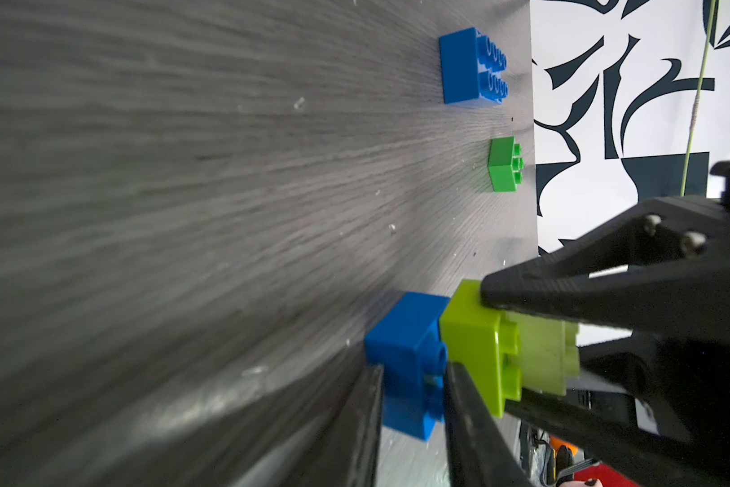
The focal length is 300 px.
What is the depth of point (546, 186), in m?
0.668
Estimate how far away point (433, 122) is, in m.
0.128
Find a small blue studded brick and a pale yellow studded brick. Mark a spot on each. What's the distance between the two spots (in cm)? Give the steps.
Small blue studded brick: pixel (403, 340), depth ≈ 8.2 cm
Pale yellow studded brick: pixel (547, 348), depth ≈ 9.5 cm
Difference across the image ≈ 4.6 cm
Depth difference = 9.5 - 8.2 = 1.3 cm
Total distance = √(difference across the image² + depth difference²) = √(4.6² + 1.3²) = 4.8 cm
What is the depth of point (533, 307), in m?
0.089
